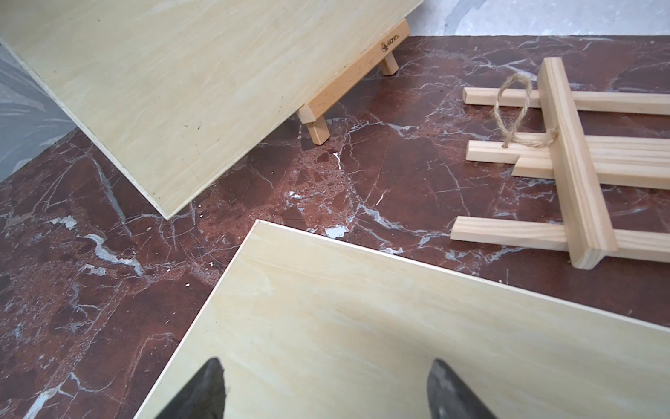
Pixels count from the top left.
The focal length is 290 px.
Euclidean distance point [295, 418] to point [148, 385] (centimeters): 11.9
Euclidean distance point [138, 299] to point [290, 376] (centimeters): 16.6
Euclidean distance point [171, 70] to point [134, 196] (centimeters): 17.9
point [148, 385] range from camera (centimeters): 20.8
